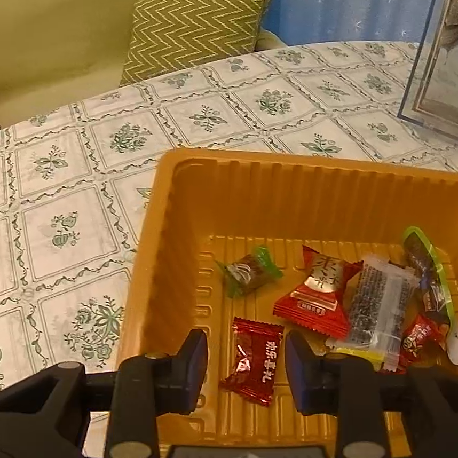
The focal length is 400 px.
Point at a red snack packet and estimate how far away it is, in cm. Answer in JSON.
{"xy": [312, 305], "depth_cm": 25.3}
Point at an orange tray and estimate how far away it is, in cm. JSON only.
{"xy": [214, 206], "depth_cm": 29.9}
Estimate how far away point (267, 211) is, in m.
0.303
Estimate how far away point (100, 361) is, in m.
0.240
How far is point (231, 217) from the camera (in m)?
0.305
